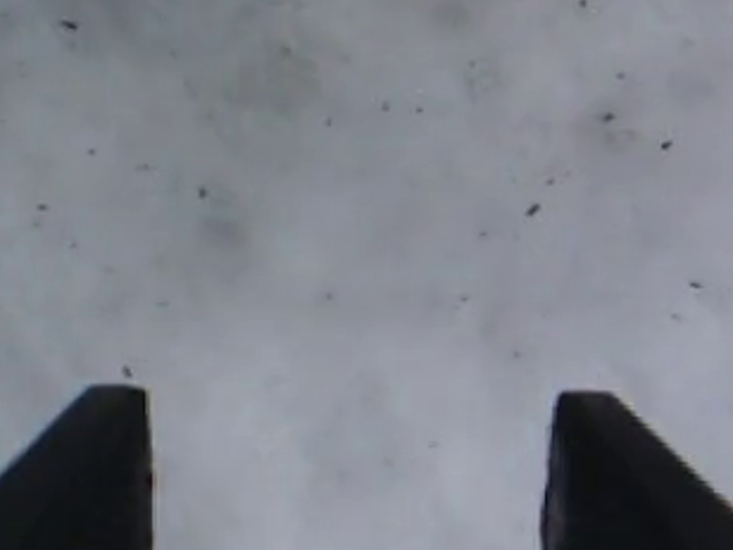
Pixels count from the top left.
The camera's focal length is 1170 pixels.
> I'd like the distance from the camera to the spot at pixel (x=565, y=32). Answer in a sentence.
In this image, the depth of the spot at pixel (x=565, y=32) is roughly 18.3 cm.
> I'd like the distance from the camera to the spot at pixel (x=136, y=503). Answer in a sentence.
In this image, the depth of the spot at pixel (x=136, y=503) is roughly 11.3 cm.
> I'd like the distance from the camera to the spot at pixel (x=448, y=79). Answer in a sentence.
In this image, the depth of the spot at pixel (x=448, y=79) is roughly 18.1 cm.
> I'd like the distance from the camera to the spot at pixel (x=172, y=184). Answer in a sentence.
In this image, the depth of the spot at pixel (x=172, y=184) is roughly 17.6 cm.
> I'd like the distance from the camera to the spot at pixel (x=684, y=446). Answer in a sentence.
In this image, the depth of the spot at pixel (x=684, y=446) is roughly 20.3 cm.
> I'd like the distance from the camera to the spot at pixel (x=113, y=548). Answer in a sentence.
In this image, the depth of the spot at pixel (x=113, y=548) is roughly 10.6 cm.
